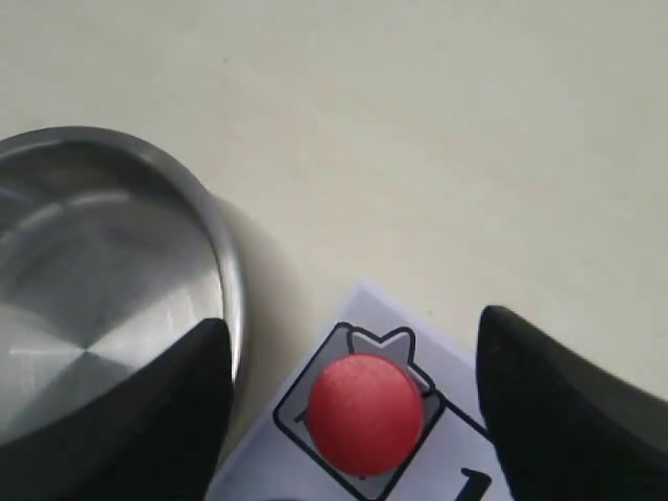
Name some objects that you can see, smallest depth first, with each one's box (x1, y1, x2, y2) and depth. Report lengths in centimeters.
red ball: [307, 354, 424, 477]; 14.9 cm
white paper: [207, 283, 511, 501]; 20.3 cm
metal bowl: [0, 127, 244, 445]; 24.3 cm

